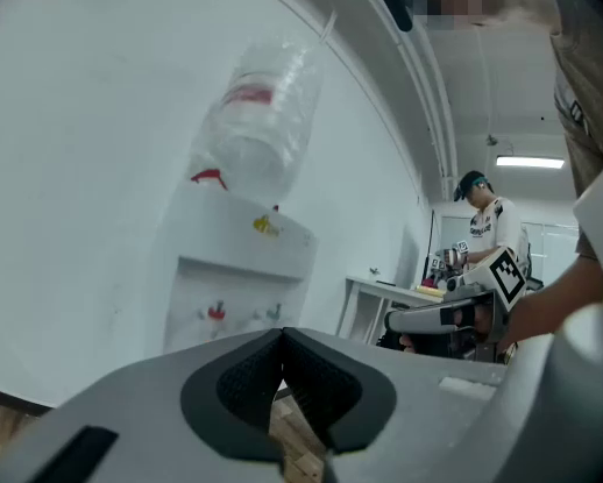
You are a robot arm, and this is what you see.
Estimate the distance from the camera to point (326, 360).
1. 3.2 centimeters 2. 6.7 centimeters 3. 14.4 centimeters
Answer:
2
At what distance from the camera does the taps at (215, 312) appear?
1. 3.0 centimeters 2. 5.9 centimeters 3. 22.3 centimeters 4. 11.4 centimeters
Answer:
3
How far does point (297, 113) lie from the point of view of this shot?
1. 59.5 centimeters 2. 36.2 centimeters
Answer:
2
Depth-wise, point (359, 318) or point (328, 161): which comes first?
1. point (359, 318) 2. point (328, 161)
Answer:
2
What's the range from the camera to point (340, 335)?
1. 181.7 centimeters 2. 107.8 centimeters
Answer:
2
What distance separates point (324, 183) from the taps at (215, 312)?
1. 53.6 centimeters 2. 77.8 centimeters
Answer:
2
What is the distance between the camera and point (324, 183)?
1. 396.0 centimeters 2. 853.6 centimeters 3. 183.7 centimeters 4. 85.2 centimeters
Answer:
4
